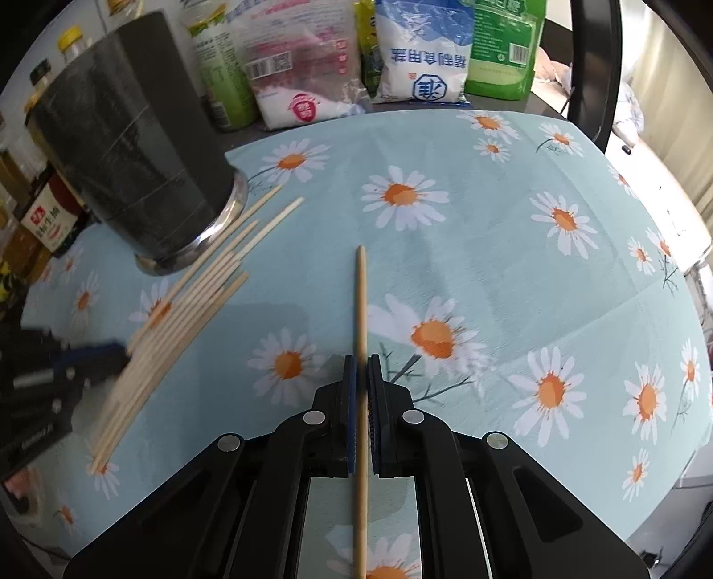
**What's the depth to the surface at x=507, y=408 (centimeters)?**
11.5 cm

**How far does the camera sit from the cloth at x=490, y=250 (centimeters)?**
15.5 cm

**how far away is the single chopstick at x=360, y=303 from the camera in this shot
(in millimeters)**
145 mm

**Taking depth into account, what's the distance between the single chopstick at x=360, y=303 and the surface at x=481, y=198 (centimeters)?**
11.8 cm

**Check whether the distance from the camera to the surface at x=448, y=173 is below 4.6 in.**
No

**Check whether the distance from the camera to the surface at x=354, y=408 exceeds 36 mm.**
Yes

